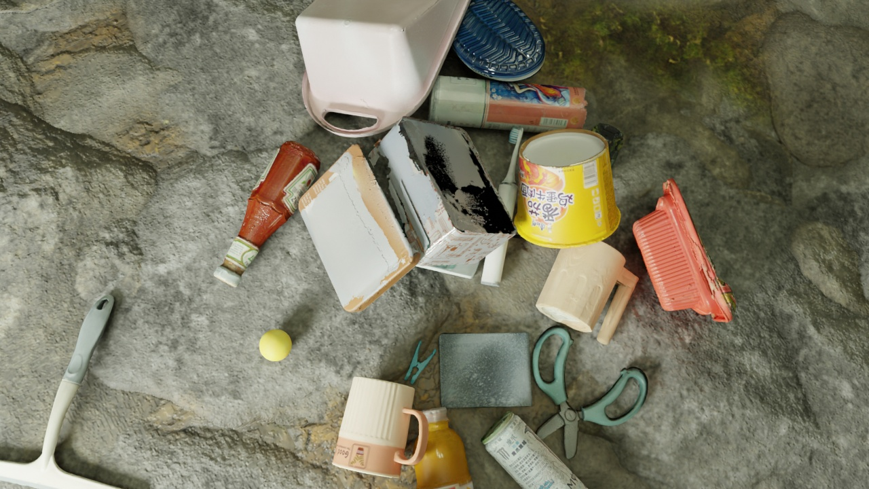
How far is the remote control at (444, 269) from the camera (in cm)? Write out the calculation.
Edge pixels: (401, 229), (476, 272)
Physical size across the view ~ 11.8 cm
Size in the image = sqrt((476 - 401)**2 + (272 - 229)**2) = 86 px
Focal length ~ 620 px
Depth = focal length * physical size / size in the image = 620 * 11.8 / 86 = 85.1 cm
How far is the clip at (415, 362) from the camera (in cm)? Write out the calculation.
Edge pixels: (433, 350), (413, 384)
Physical size across the view ~ 5.2 cm
Size in the image = sqrt((433 - 413)**2 + (384 - 350)**2) = 39 px
Depth = focal length * physical size / size in the image = 620 * 5.2 / 39 = 82.7 cm
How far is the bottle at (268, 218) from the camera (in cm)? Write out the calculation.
Edge pixels: (307, 148), (222, 281)
Physical size across the view ~ 21.0 cm
Size in the image = sqrt((307 - 222)**2 + (281 - 148)**2) = 158 px
Depth = focal length * physical size / size in the image = 620 * 21.0 / 158 = 82.4 cm
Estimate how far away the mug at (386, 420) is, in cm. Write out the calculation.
Edge pixels: (394, 382), (374, 475)
Physical size across the view ~ 11.4 cm
Size in the image = sqrt((394 - 374)**2 + (475 - 382)**2) = 95 px
Depth = focal length * physical size / size in the image = 620 * 11.4 / 95 = 74.4 cm
